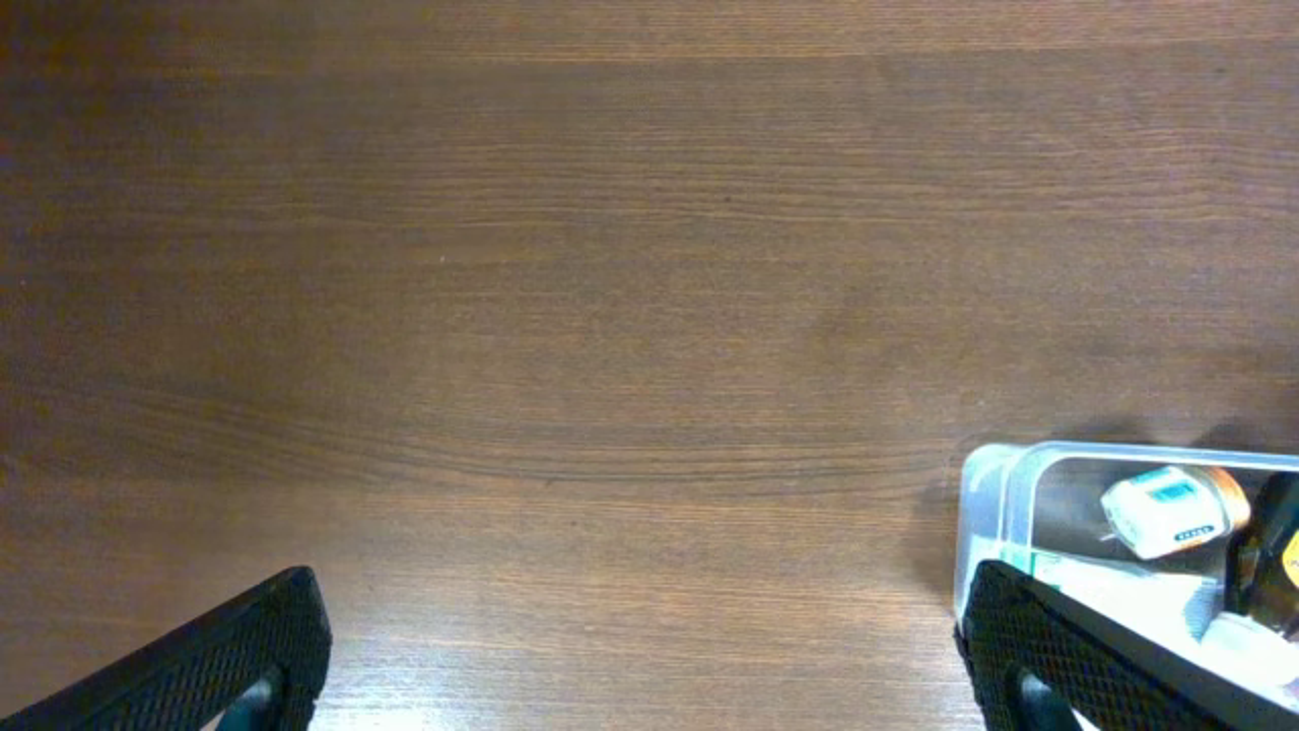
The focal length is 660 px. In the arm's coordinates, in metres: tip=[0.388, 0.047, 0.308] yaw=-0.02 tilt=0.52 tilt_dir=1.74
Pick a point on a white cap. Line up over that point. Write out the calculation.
White cap: at (1251, 656)
Where the gripper would land: (702, 448)
Offset right in the image ≈ 0.292 m
Offset up in the image ≈ -0.101 m
Image right, in the arm's axes = (cos(yaw), sin(yaw)) = (cos(-0.02), sin(-0.02)) = (1.000, -0.020)
Image up, in the arm's axes = (-sin(yaw), cos(yaw)) = (0.020, 1.000)
Move = offset right × image right + offset up × image up = 0.292 × (1.000, -0.020) + (-0.101) × (0.020, 1.000) = (0.290, -0.107) m
New position = tip + move = (0.388, 0.047) + (0.290, -0.107) = (0.678, -0.060) m
Distance to move = √(0.290² + (-0.107)²) = 0.309 m
Lined up before moving (within 0.02 m)? 0.309 ≥ 0.02, so no
